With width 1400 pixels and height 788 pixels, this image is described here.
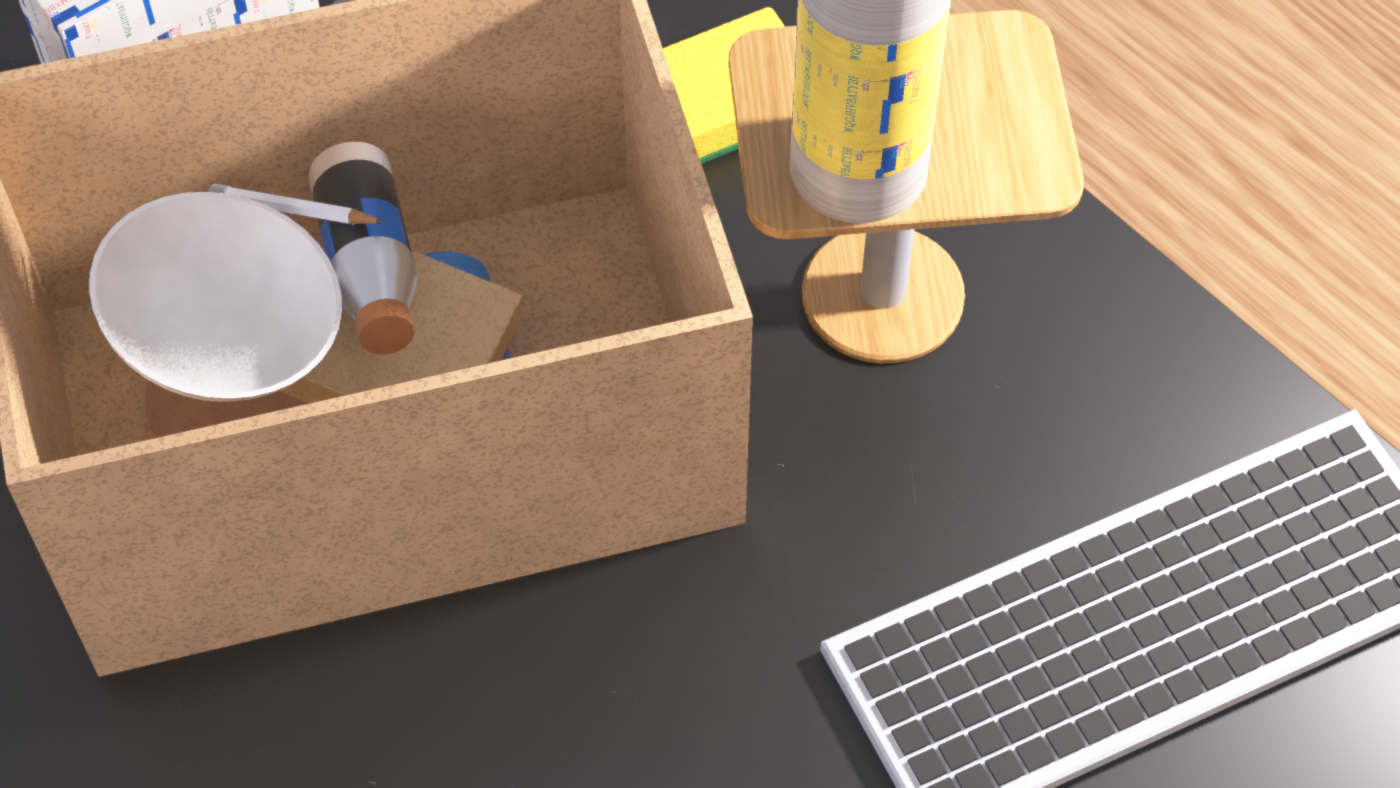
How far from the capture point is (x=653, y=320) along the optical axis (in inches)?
60.22

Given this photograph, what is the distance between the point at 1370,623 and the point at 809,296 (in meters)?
0.39

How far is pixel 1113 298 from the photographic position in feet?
5.06

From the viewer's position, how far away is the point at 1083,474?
1.48m

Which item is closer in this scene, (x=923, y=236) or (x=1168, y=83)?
(x=923, y=236)

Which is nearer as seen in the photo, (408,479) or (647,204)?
(408,479)

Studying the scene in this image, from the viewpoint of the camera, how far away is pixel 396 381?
1388 mm

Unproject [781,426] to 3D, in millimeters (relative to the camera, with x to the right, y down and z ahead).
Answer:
(49, 20, 1493)

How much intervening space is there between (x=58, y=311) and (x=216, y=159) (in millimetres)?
163

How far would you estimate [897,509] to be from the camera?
1464 millimetres

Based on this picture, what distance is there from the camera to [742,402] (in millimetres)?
1341

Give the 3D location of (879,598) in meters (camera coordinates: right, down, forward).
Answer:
(0.103, 0.118, 1.433)

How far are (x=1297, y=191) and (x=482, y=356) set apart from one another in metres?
1.22

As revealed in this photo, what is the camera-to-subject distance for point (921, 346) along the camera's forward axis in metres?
1.51

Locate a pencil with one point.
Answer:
[301, 206]

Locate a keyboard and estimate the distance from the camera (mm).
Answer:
(1135, 620), 1410 mm

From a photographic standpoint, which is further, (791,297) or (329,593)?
(791,297)

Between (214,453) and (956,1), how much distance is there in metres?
1.42

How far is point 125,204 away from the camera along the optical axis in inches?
57.67
